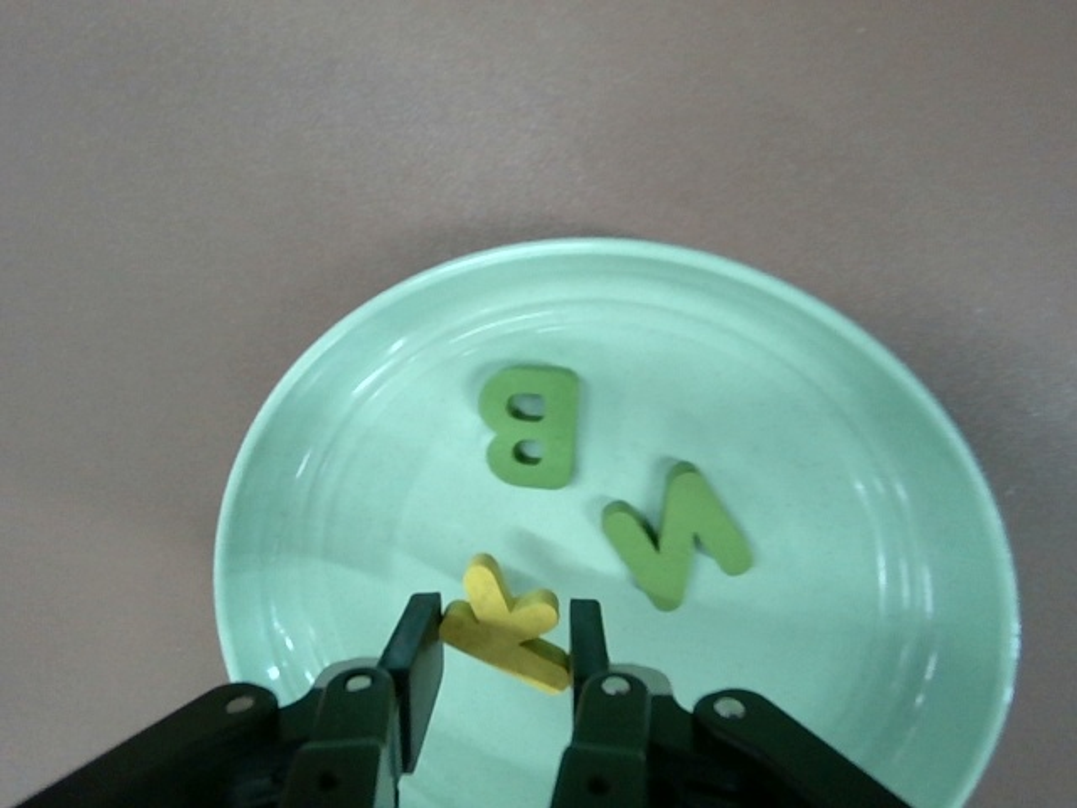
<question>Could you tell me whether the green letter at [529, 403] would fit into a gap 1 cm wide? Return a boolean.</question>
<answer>False</answer>
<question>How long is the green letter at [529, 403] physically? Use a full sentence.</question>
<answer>Measured end to end, the green letter at [529, 403] is approximately 3.1 cm.</answer>
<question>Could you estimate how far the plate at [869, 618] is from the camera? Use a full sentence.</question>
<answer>Looking through the camera, the plate at [869, 618] is about 17.3 cm away.</answer>
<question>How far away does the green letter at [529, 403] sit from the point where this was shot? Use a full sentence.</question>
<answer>The green letter at [529, 403] appears at a camera distance of 17.2 cm.</answer>
